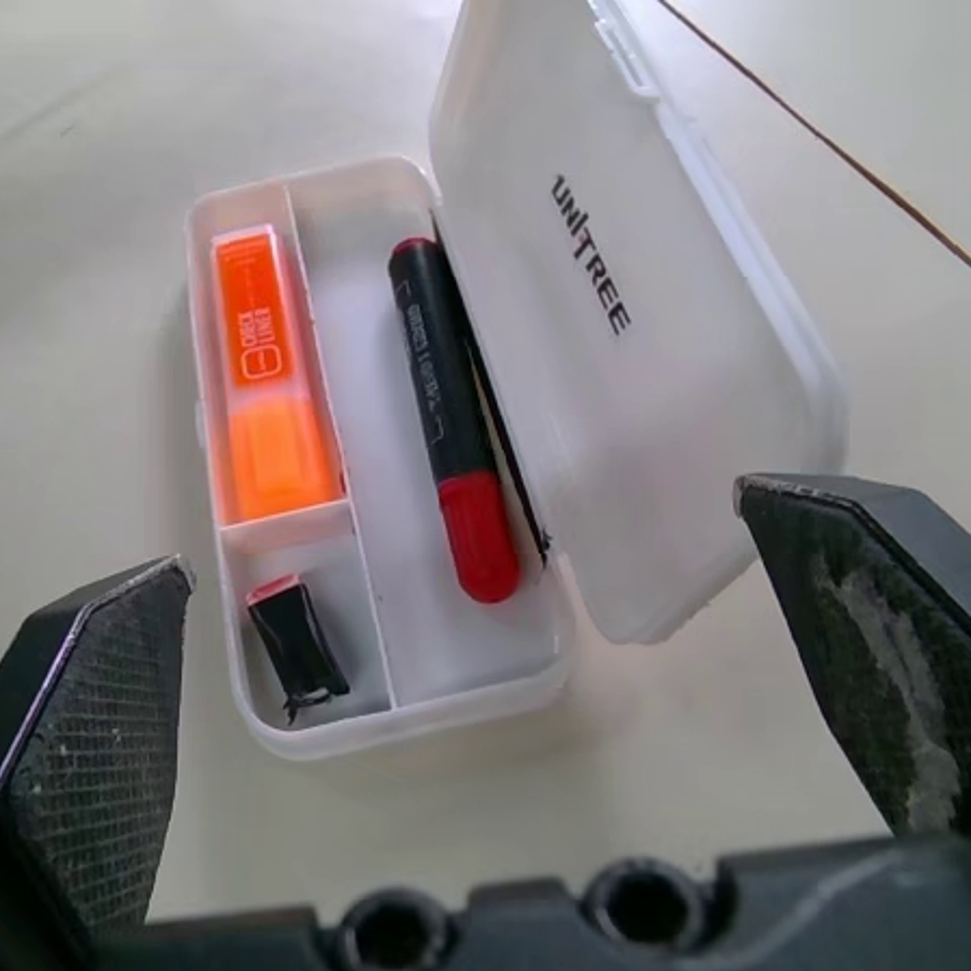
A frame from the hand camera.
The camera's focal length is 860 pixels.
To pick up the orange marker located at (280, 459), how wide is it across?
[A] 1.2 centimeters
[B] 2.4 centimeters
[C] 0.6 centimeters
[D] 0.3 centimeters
B
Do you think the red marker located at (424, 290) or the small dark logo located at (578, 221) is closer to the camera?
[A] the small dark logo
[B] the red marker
A
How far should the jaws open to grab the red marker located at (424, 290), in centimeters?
1.7 centimeters
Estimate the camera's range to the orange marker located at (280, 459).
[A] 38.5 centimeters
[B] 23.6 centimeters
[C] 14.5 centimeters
B
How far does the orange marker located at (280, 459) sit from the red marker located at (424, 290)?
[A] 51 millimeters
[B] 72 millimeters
B
